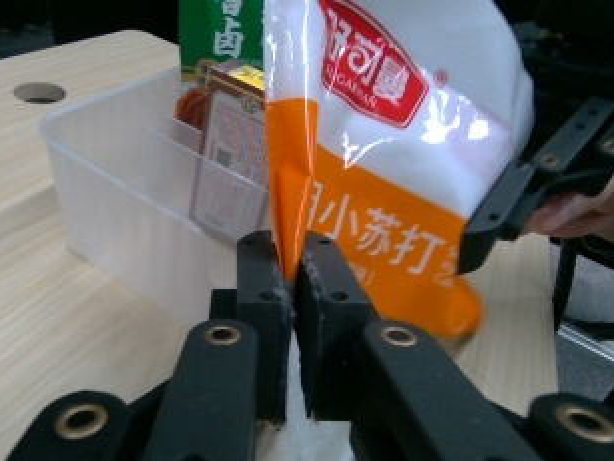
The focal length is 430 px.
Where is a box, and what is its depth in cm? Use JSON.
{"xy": [128, 164], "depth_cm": 32.2}
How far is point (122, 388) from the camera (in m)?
0.231
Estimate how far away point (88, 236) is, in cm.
26.4
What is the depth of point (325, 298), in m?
0.079
